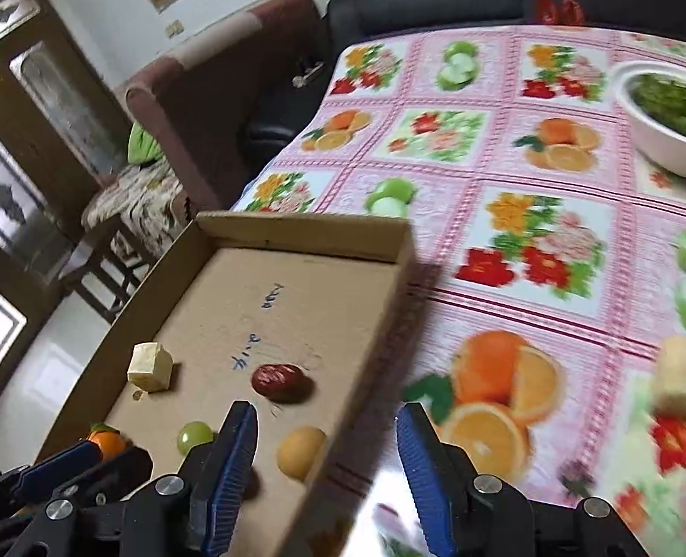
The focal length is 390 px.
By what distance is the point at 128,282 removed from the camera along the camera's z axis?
6.004 ft

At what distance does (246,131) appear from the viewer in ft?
4.31

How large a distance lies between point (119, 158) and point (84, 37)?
1.17 m

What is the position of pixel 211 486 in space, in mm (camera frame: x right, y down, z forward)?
(-28, 45, 71)

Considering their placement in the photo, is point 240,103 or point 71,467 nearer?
point 71,467

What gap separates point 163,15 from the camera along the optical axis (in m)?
1.86

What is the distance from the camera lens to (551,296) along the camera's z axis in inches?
8.00

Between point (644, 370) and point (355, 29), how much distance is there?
5.144 feet

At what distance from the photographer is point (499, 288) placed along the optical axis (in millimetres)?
221

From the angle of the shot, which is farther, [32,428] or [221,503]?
[32,428]

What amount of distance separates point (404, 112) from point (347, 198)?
0.14 metres

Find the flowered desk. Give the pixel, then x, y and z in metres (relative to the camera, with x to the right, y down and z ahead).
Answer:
(531, 250), at (0.122, -0.020, 0.229)

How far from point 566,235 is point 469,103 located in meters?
0.21

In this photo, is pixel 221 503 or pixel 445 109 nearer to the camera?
pixel 221 503

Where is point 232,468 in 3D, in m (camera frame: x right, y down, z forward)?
(-0.026, 0.045, 0.082)

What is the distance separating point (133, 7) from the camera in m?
1.85

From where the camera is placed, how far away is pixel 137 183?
1972 mm

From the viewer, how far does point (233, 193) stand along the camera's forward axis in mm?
1401
